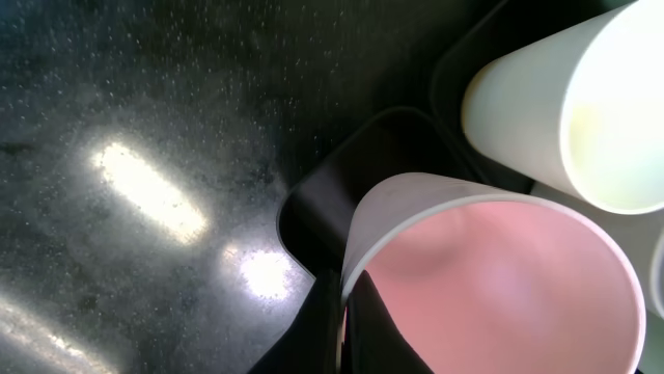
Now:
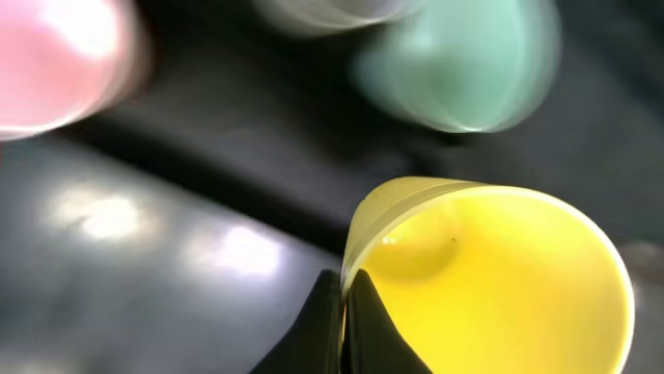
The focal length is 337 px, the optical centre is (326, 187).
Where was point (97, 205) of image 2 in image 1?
hidden
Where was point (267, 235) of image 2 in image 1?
out of view
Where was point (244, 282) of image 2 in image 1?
out of view
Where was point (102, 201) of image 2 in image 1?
hidden
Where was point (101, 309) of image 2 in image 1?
out of view
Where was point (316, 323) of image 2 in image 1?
on the gripper
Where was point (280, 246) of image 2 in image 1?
out of view
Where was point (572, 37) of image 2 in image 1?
out of view
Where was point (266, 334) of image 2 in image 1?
out of view
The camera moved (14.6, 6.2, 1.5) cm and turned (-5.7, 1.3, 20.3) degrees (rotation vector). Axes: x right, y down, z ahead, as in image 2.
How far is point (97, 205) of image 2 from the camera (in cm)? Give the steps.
Same point in image 1: hidden, so can't triangulate
Estimated depth ≈ 20.5 cm
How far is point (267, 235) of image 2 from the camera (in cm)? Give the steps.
Same point in image 1: out of view, so can't triangulate
Estimated depth ≈ 23.9 cm
